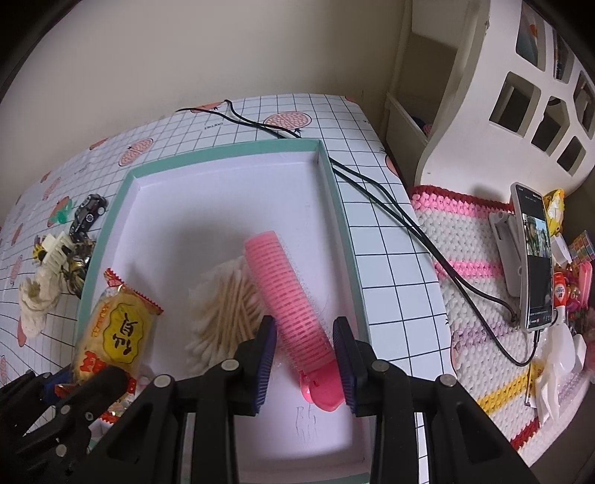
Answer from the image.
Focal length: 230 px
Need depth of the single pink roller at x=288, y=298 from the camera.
~4.7 inches
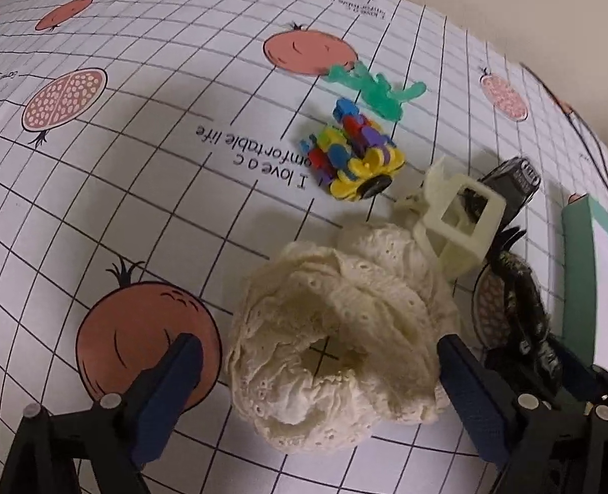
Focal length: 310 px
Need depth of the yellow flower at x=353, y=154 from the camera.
~5.1 inches
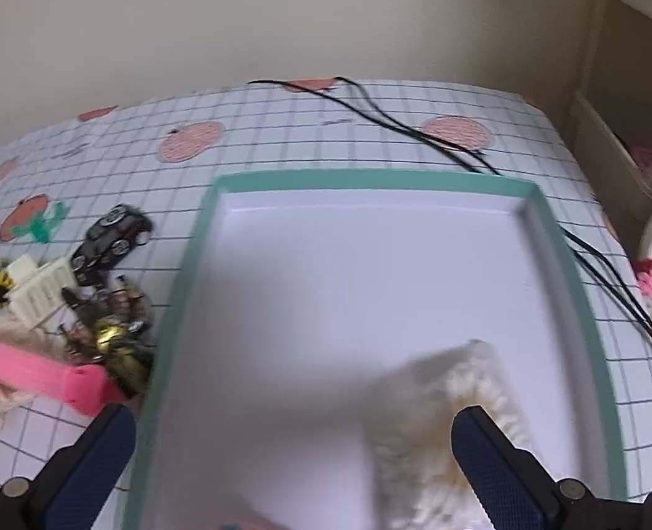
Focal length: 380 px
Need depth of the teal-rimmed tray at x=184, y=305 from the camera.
~7.9 inches
